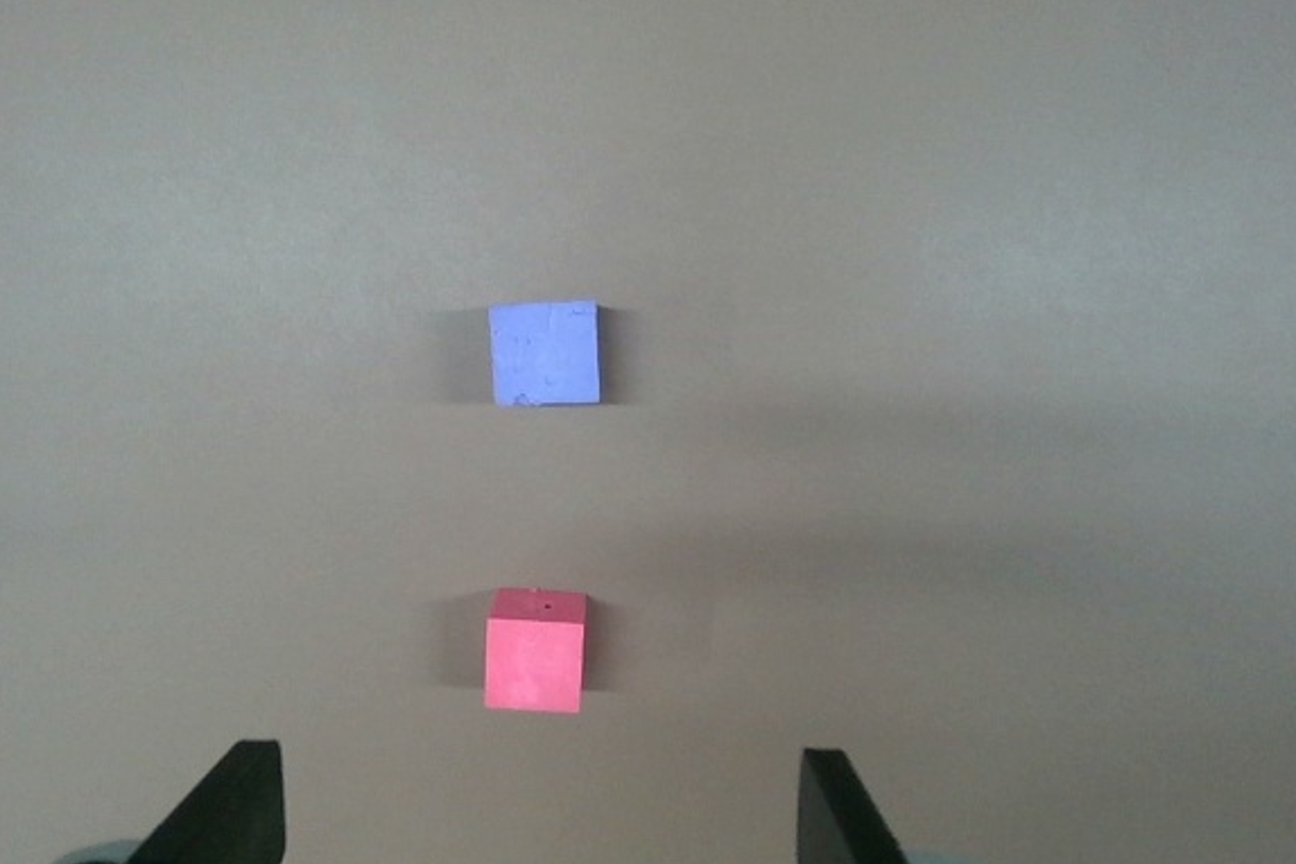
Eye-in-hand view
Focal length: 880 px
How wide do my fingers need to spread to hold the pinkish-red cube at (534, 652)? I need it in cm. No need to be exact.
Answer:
approximately 6 cm
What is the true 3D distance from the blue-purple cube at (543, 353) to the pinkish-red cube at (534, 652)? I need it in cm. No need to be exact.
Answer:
approximately 18 cm
